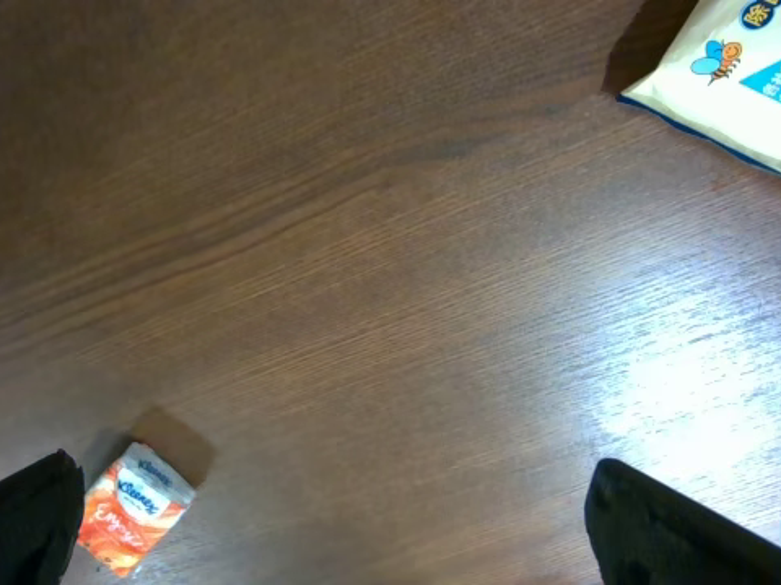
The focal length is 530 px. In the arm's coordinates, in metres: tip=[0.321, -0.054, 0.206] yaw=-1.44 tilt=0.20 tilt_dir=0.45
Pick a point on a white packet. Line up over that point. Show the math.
White packet: at (759, 73)
Going straight down, the gripper lands at: (359, 265)
Gap right in the image: about 0.180 m
Gap up in the image: about 0.096 m
Image right, in the arm's axes = (cos(yaw), sin(yaw)) = (cos(-1.44), sin(-1.44)) = (0.130, -0.991)
Image up, in the arm's axes = (-sin(yaw), cos(yaw)) = (0.991, 0.130)
Move = gap right * image right + gap up * image up = 0.180 * (0.130, -0.991) + 0.096 * (0.991, 0.130) = (0.119, -0.166) m
New position = tip + move = (0.321, -0.054) + (0.119, -0.166) = (0.440, -0.220) m
Distance to move = sqrt(0.119^2 + (-0.166)^2) = 0.204 m
Lined up to begin with (within 0.02 m)? 0.204 >= 0.02, so no
